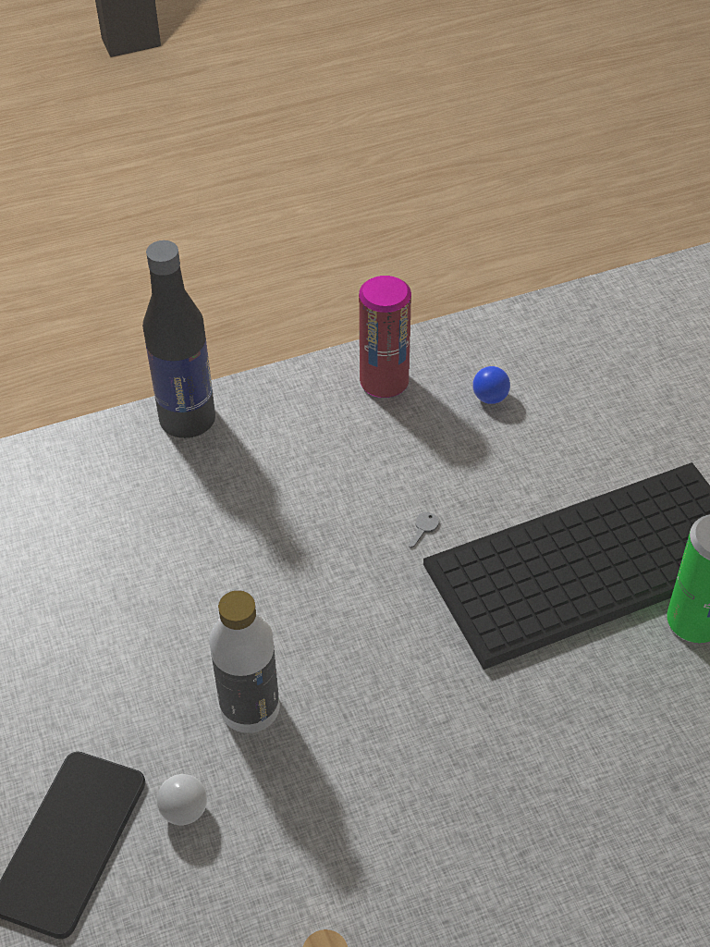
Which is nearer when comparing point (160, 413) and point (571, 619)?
point (571, 619)

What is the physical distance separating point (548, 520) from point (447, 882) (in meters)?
0.381

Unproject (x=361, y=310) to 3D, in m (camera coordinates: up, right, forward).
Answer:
(0.165, 0.007, 1.429)

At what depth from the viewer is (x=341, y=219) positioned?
10.265 ft

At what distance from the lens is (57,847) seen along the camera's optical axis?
1178 mm

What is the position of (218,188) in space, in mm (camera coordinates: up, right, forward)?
(646, -309, 3203)

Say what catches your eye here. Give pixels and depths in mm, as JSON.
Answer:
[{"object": "keyboard", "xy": [570, 566], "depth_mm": 1349}, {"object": "bottle", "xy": [244, 664], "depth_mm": 1169}]

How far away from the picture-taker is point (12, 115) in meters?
3.386

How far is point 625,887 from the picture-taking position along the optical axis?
1.160 m

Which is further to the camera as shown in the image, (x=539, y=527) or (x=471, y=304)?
(x=471, y=304)

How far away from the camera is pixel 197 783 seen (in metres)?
1.185

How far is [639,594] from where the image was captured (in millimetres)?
1329

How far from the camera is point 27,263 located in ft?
9.997

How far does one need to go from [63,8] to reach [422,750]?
9.683 feet

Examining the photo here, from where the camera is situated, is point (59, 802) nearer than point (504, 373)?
Yes

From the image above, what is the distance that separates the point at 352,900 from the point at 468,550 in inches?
14.18

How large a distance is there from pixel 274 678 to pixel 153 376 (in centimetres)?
37.0

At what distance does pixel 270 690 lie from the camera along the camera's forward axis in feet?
4.006
